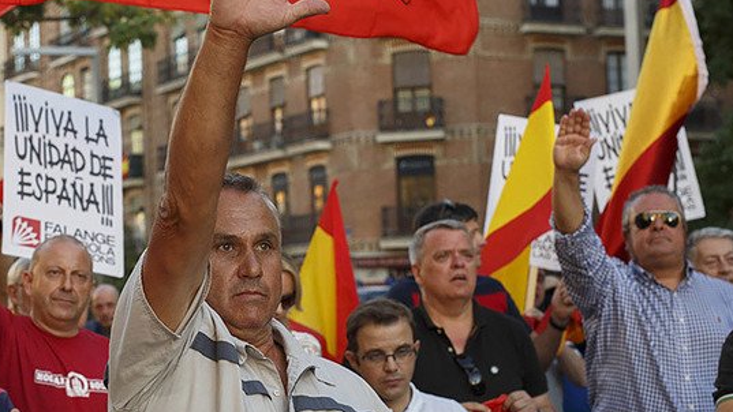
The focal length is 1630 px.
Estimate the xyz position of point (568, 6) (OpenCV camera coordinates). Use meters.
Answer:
(5.64, -5.59, 45.60)

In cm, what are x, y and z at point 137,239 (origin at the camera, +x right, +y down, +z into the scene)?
(-699, 102, 4947)

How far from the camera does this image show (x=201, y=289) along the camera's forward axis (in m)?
3.35

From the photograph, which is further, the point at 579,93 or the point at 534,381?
the point at 579,93

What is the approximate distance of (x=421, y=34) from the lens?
7.14m

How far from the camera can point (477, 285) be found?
817 cm

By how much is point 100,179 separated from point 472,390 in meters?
3.08

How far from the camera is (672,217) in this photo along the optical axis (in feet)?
22.9

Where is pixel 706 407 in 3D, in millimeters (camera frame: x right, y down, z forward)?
(1395, 826, 6742)

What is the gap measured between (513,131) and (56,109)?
4440 millimetres

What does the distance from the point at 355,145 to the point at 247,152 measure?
4.84 metres

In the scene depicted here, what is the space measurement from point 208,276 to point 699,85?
6337 millimetres

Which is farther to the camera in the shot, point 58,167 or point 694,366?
point 58,167

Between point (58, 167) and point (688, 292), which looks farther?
point (58, 167)

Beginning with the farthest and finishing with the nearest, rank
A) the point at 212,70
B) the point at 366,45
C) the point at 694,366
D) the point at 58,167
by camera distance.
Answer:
the point at 366,45, the point at 58,167, the point at 694,366, the point at 212,70

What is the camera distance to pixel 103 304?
10.7 m

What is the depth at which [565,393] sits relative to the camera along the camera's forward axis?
962 cm

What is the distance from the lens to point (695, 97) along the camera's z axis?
9353mm

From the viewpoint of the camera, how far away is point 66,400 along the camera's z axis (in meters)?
6.15

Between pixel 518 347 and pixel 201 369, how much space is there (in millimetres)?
3700

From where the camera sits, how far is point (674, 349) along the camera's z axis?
6817 mm

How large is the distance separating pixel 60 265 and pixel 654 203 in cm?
251

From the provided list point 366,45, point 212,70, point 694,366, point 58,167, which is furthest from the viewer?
point 366,45
